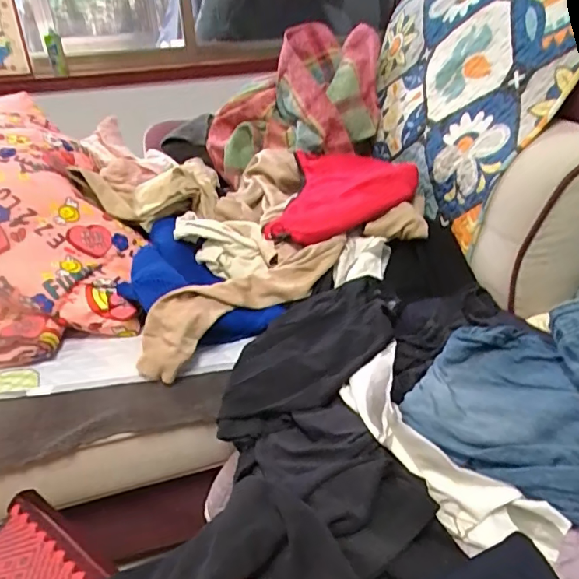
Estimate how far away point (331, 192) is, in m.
0.966
